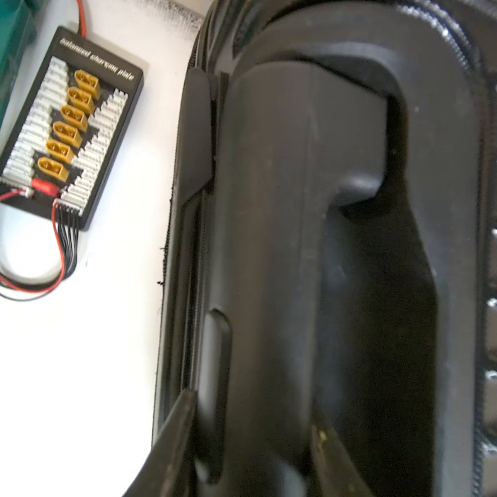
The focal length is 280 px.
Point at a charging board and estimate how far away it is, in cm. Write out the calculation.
Position in the image: (65, 138)
Opposite edges: (35, 214), (100, 47)
Span in the image = √((100 − 35)² + (214 − 47)²) = 179 px
True span ≈ 13.4 cm
Distance = focal length × true span / span in the image = 280 × 13.4 / 179 = 21.0 cm
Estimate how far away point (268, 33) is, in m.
0.08
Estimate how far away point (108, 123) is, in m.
0.23
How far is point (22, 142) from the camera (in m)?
0.20
